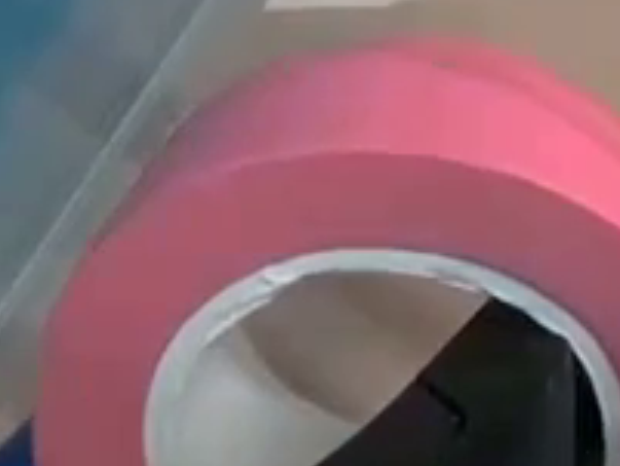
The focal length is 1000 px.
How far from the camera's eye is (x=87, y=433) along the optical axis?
9.9 cm

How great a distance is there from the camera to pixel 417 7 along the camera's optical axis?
131 mm

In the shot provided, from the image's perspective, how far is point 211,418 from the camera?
107 millimetres

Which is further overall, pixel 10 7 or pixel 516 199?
pixel 10 7

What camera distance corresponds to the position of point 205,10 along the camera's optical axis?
0.14 m

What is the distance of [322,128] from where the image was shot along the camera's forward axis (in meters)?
0.09

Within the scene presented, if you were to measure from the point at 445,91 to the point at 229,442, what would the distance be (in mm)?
44

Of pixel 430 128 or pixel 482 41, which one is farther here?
pixel 482 41

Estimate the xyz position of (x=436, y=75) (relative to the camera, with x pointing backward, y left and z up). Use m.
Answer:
(-0.092, -0.012, 0.015)

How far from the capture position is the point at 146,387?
0.10m

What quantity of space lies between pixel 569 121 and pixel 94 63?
76 mm

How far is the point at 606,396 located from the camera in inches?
3.34

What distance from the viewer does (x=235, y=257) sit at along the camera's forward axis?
8.8 cm

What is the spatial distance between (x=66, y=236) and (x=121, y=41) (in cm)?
3.0

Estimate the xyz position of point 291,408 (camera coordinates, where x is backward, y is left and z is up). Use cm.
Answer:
(-12.1, 0.1, -2.0)

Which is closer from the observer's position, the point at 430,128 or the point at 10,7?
the point at 430,128
